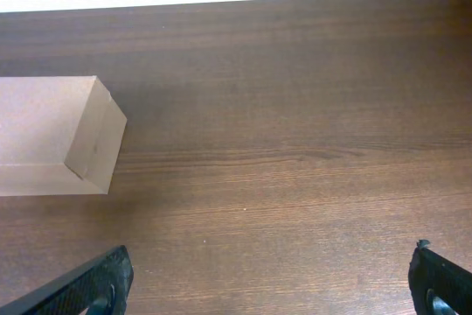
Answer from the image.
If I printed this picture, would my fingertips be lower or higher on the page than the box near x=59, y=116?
The fingertips are lower in the picture.

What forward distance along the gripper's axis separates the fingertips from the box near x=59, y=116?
26.1 centimeters forward.

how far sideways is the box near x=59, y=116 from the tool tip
Roughly 26.3 centimeters left.

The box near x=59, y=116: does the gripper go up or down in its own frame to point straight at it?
It's down in the gripper's frame.

